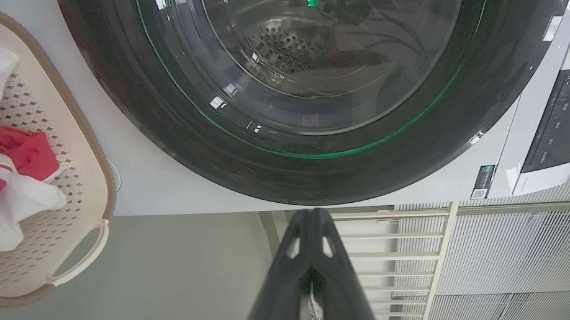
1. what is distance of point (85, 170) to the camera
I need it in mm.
444 millimetres.
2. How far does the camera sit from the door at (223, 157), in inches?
Estimated at 15.2 inches.
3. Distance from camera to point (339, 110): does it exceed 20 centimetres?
Yes
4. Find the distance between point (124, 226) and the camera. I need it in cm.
I'd estimate 67.1 centimetres.
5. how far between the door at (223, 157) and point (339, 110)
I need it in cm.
approx 16.0 centimetres
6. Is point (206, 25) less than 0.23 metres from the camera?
No
